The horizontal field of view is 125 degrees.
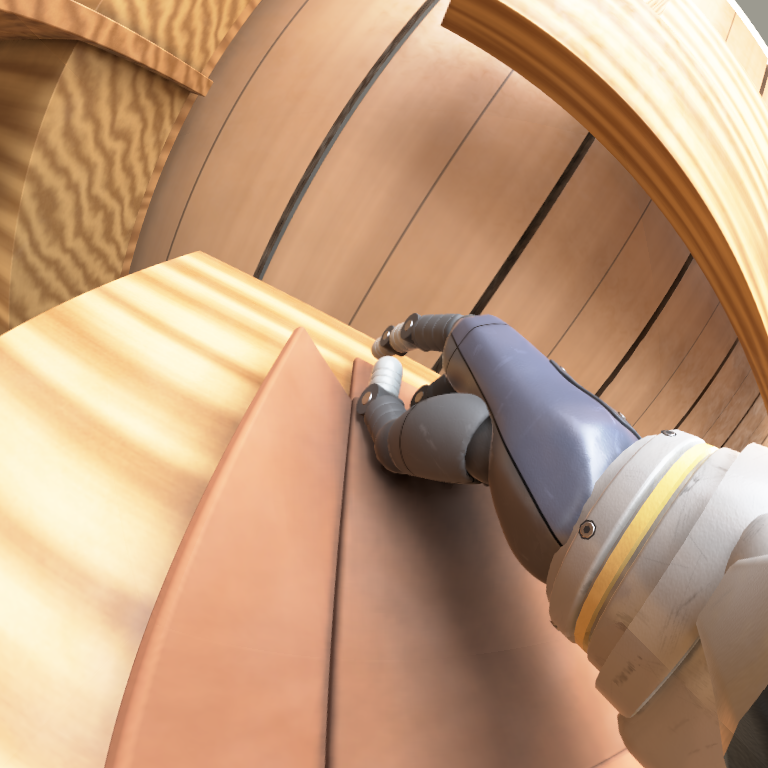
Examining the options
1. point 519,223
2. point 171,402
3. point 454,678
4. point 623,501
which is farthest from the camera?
point 519,223

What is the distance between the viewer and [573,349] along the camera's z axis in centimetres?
73.6

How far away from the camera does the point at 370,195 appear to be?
58.2 centimetres

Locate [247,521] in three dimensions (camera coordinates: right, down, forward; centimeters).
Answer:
(-3.1, 3.2, 7.2)

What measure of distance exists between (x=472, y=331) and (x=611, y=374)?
87.4 centimetres

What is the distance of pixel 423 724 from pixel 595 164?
0.840m

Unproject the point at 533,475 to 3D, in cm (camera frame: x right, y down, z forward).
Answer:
(3.4, 2.1, 7.4)

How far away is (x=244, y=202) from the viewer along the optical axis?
574mm

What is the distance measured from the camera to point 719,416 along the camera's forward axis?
86.4cm

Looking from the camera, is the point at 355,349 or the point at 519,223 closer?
the point at 355,349

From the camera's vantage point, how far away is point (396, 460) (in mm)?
125

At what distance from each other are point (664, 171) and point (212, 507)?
1.958 feet

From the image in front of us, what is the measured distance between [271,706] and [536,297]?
2.496 ft

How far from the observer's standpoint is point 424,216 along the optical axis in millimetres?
602

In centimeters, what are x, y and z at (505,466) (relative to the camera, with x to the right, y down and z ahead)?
(3.0, 2.0, 8.1)

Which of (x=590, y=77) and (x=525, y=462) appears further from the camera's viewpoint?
(x=590, y=77)

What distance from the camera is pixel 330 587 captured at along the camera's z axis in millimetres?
88

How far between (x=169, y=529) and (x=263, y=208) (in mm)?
648

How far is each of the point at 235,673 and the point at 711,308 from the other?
46.62 inches

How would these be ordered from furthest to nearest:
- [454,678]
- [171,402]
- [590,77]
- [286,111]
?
[286,111] > [590,77] > [171,402] > [454,678]

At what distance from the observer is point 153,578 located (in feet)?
0.220

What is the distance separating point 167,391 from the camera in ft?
0.404

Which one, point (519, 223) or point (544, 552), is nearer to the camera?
point (544, 552)
